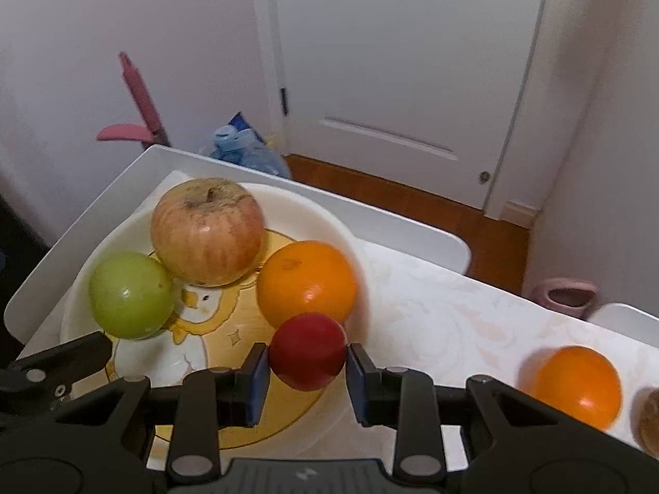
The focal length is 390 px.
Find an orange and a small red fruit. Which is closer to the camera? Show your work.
Orange: pixel (306, 282), depth: about 20.9 cm
Small red fruit: pixel (309, 351), depth: about 13.3 cm
Depths: 13.3 < 20.9
Closer to the camera: small red fruit
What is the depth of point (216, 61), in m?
0.99
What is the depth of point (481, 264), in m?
1.15
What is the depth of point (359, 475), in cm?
5.5
